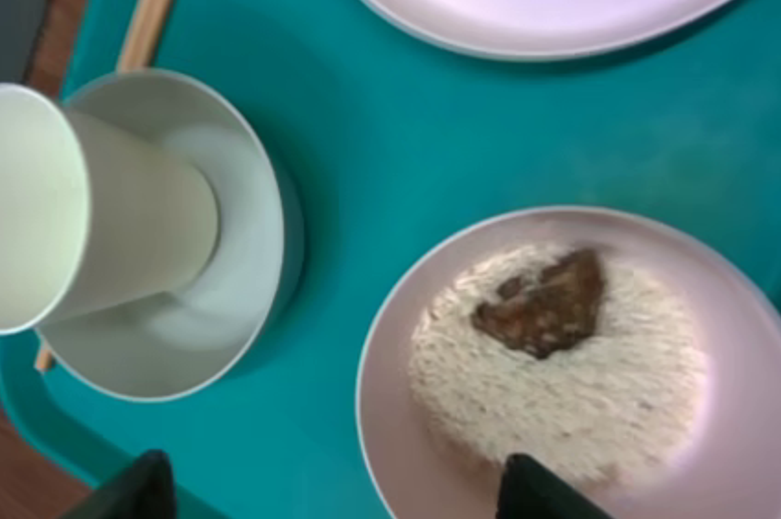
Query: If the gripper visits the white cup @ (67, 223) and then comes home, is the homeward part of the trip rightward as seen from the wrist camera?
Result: yes
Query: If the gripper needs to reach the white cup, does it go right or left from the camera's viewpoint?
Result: left
